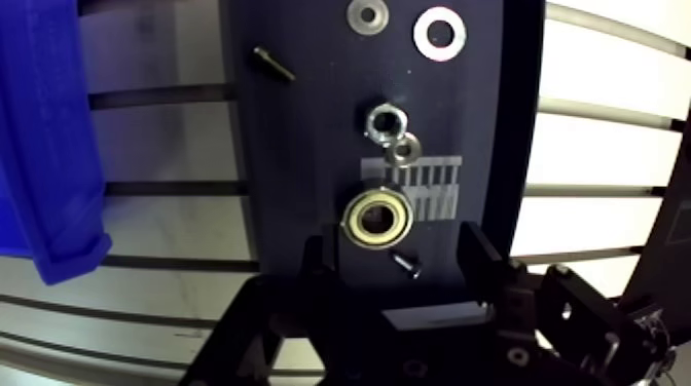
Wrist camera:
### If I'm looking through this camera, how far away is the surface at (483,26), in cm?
approx. 15.8 centimeters

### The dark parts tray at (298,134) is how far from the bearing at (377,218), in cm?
approx. 5.8 centimeters

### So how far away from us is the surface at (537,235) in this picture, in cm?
approx. 21.9 centimeters

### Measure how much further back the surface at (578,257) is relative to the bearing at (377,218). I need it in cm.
approx. 3.6 centimeters

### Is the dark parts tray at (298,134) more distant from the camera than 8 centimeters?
yes

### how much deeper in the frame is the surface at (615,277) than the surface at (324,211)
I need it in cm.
approx. 4.4 centimeters

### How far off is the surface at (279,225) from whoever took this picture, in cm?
approx. 20.0 centimeters

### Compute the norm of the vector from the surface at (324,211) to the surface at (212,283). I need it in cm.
approx. 8.6 centimeters

